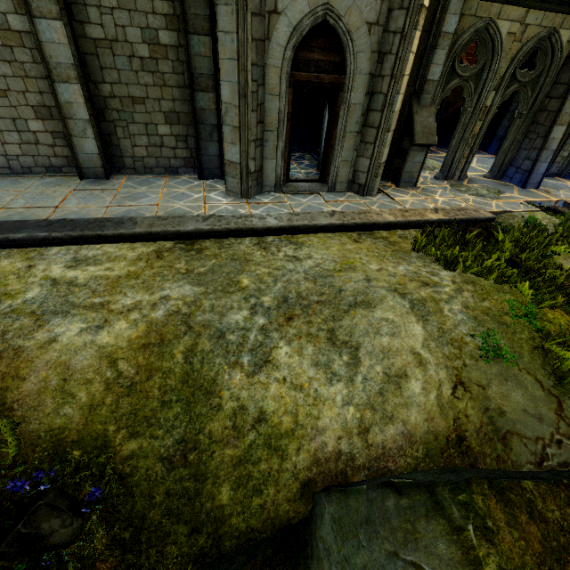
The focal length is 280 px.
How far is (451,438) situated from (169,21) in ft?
34.0

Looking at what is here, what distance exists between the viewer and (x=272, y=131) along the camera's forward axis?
723 cm

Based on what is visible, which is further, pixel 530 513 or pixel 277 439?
pixel 277 439

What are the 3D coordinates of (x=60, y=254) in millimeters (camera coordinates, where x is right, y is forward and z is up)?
(-4266, 5406, 583)

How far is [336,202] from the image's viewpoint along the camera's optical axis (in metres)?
8.03

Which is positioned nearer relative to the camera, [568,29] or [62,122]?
[62,122]

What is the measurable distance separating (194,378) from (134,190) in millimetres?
6034

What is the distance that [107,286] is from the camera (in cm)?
482

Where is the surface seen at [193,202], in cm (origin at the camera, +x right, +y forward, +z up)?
(-234, 732, 212)

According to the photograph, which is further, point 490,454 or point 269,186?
point 269,186

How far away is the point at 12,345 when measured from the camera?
384 cm

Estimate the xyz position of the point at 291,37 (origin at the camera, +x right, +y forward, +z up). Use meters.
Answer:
(0.14, 6.13, 5.31)

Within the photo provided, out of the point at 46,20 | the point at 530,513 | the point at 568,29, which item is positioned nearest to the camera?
the point at 530,513

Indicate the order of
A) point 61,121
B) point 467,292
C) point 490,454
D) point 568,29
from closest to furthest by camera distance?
point 490,454 < point 467,292 < point 61,121 < point 568,29

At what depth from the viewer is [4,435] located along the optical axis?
3000 millimetres

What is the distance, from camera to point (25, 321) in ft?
13.4

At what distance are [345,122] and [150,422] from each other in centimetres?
786

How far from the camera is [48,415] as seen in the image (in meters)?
3.45

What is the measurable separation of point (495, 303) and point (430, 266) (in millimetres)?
1218

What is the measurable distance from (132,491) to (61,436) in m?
1.06

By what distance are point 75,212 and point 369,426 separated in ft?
24.0

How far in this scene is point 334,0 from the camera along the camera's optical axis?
597 cm

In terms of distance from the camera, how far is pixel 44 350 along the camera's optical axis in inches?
151
